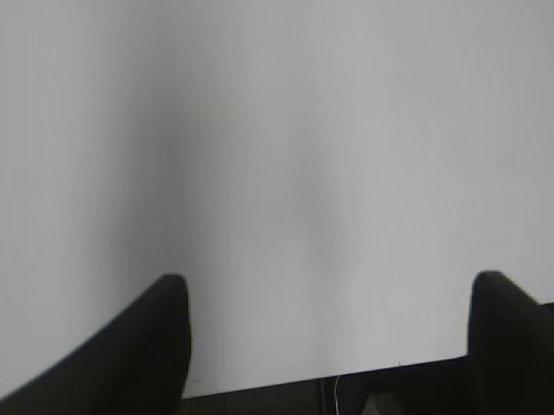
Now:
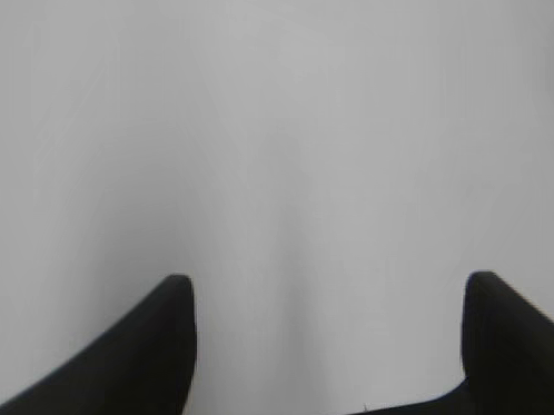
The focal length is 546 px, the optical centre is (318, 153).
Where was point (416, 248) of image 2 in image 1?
[456, 220]
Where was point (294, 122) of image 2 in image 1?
[334, 85]
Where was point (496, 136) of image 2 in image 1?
[546, 98]
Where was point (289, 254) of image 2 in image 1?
[333, 226]
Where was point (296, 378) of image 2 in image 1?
[342, 342]
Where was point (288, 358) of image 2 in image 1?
[334, 325]
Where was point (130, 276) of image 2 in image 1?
[184, 248]
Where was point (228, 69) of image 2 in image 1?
[263, 22]
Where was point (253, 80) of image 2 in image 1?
[289, 35]
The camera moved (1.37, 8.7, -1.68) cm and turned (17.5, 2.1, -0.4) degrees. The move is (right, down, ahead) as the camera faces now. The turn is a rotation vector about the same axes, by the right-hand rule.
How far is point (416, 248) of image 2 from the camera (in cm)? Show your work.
Match in image 1: (456, 220)
Lens distortion: small
Corrected for the turn = (456, 220) rotated by (-17.5, -2.1, 0.4) degrees = (445, 401)
Disparity in y = 401 - 248 = 153 px
Pixels from centre = 401 - 153 = 248 px
Depth = (focal length × move down - pixels from centre × move ahead) / disparity = (546 × 8.7 - 248 × (-1.68)) / 153 = (4750.2 - (-416.64)) / 153 = 5166.84 / 153 = 33.8 cm
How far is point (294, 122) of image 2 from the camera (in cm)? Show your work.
Match in image 1: (334, 85)
Lens distortion: small
Corrected for the turn = (334, 85) rotated by (-17.5, -2.1, 0.4) degrees = (314, 253)
Disparity in y = 253 - 122 = 131 px
Pixels from centre = 253 - 153 = 100 px
Depth = (focal length × move down - pixels from centre × move ahead) / disparity = (546 × 8.7 - 100 × (-1.68)) / 131 = (4750.2 - (-168)) / 131 = 4918.2 / 131 = 37.5 cm
